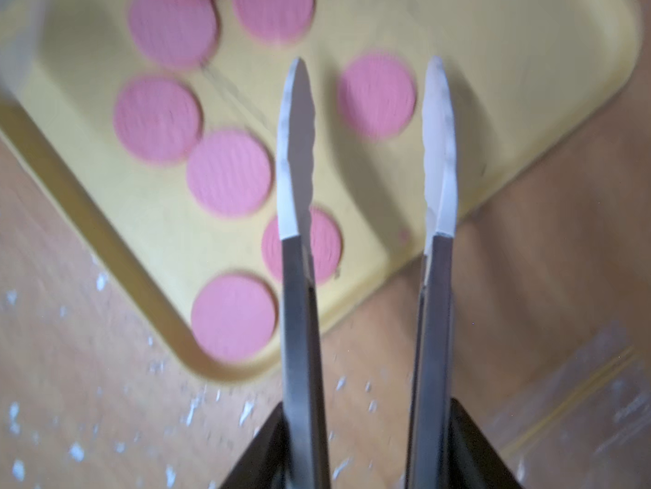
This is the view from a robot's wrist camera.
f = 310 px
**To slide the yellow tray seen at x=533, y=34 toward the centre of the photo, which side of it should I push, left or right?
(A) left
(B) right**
B

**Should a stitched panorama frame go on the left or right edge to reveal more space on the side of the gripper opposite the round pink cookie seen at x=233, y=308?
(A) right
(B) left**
A

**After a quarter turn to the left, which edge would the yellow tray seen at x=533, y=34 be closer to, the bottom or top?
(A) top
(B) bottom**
A

